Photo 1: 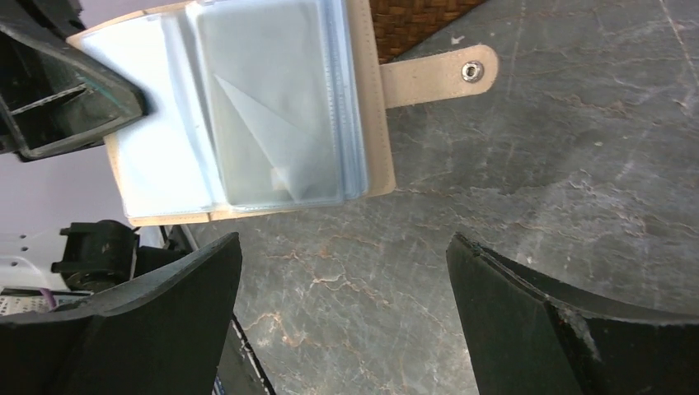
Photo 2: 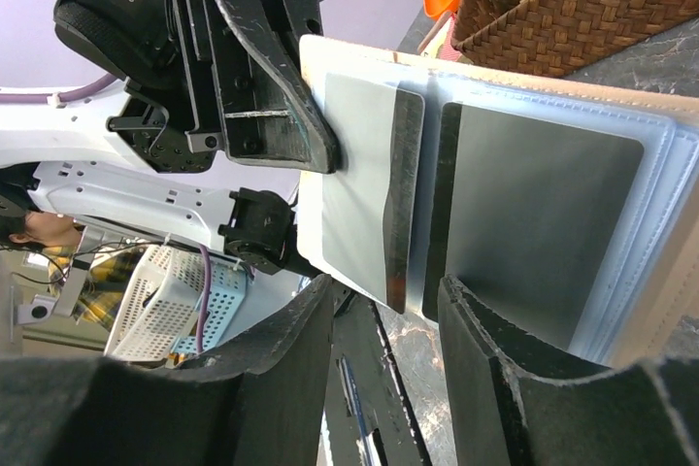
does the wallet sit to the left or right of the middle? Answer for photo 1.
left
